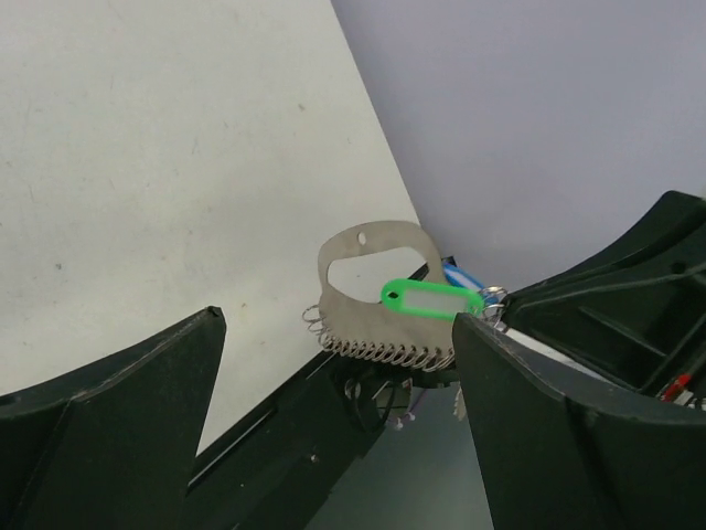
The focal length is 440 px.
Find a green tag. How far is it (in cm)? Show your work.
Pixel: (410, 297)
Opposite edges: (382, 292), (482, 308)
Size in pixels = sqrt((482 - 382)^2 + (308 - 292)^2) = 101 px
Actual size: about 4.7 cm
Depth = focal length * actual size / size in pixels = 440 * 4.7 / 101 = 20.5 cm
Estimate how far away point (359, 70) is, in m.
0.81
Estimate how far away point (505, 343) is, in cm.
11.0
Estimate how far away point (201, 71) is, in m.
0.52
